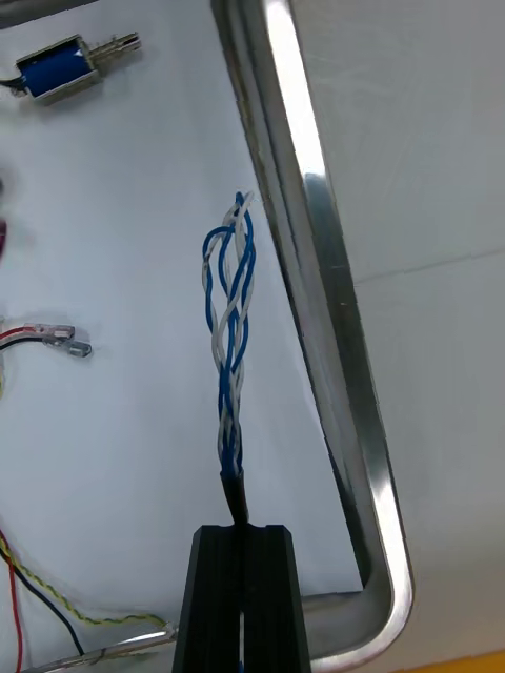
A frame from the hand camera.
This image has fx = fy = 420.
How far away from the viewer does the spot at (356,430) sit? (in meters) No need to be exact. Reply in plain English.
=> The camera sees the spot at (356,430) at a depth of 0.18 m.
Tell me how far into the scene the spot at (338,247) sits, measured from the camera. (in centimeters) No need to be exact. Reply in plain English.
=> Looking through the camera, the spot at (338,247) is about 17 cm away.
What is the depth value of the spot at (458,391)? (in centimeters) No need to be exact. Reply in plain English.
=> The spot at (458,391) is at a depth of 21 cm.
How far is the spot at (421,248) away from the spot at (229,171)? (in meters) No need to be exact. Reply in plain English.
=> The direct distance between the spot at (421,248) and the spot at (229,171) works out to 0.10 m.
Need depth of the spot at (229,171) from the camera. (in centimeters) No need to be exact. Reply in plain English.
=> The range from the camera to the spot at (229,171) is 19 cm.
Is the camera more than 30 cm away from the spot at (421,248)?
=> No.
